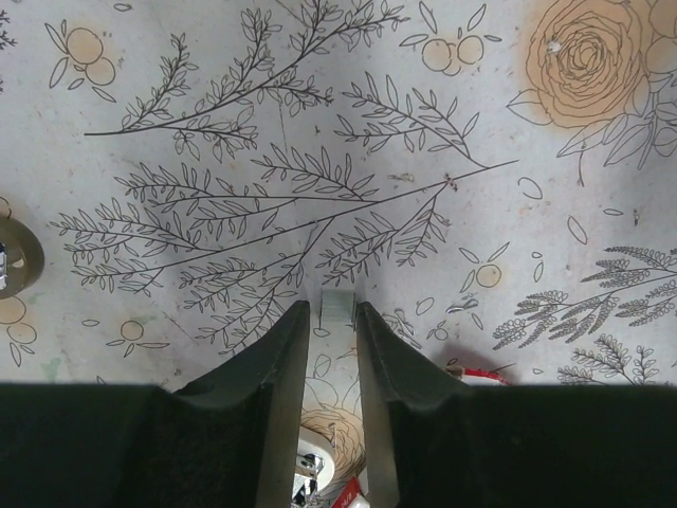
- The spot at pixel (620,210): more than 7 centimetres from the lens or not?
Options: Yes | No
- Yes
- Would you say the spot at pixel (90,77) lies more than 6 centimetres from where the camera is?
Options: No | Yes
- Yes
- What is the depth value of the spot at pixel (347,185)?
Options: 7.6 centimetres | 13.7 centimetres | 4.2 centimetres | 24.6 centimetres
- 13.7 centimetres
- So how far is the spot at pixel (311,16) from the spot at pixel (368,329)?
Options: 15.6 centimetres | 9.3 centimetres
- 9.3 centimetres
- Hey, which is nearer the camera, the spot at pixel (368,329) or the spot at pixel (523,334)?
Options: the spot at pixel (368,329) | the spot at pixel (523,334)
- the spot at pixel (368,329)
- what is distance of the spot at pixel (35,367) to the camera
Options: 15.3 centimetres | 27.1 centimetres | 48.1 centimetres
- 15.3 centimetres
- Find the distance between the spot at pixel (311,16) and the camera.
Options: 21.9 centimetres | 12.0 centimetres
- 12.0 centimetres
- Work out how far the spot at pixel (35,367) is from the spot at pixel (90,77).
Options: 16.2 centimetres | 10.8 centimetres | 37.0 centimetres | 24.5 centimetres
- 10.8 centimetres
